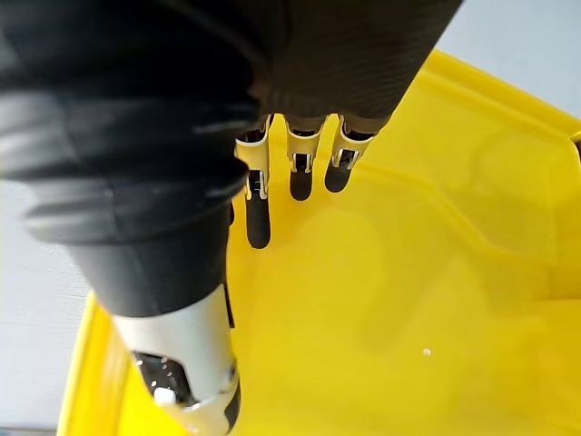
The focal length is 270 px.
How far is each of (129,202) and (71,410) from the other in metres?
0.127

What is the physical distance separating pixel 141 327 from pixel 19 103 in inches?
1.81

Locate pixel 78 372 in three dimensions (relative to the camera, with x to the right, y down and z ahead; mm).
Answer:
(-90, 64, 121)

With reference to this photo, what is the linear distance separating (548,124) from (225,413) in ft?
1.115

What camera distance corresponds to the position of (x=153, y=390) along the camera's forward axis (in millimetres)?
68

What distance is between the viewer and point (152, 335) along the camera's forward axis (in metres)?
0.062

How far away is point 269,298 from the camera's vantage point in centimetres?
17.8

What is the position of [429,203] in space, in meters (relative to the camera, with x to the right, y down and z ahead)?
(0.119, -0.020, 0.222)

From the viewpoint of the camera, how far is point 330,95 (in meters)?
0.081

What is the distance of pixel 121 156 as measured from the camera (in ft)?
0.150

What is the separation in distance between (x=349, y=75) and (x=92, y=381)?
0.163 metres

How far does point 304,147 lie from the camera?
13.7cm

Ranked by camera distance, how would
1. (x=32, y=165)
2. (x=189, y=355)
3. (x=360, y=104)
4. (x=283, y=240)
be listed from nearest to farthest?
(x=32, y=165) → (x=189, y=355) → (x=360, y=104) → (x=283, y=240)

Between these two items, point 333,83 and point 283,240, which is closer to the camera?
point 333,83

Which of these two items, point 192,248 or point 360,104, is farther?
point 360,104

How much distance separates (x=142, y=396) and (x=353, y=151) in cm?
16.8

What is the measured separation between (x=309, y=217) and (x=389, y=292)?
0.264 feet

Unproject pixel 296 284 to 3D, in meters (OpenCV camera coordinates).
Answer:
(0.009, 0.038, 0.182)

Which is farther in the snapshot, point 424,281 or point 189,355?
point 424,281

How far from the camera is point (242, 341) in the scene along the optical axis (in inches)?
6.59

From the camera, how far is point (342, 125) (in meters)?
0.124

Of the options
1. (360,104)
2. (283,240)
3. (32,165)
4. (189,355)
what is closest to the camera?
(32,165)

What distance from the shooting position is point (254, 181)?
14.2cm
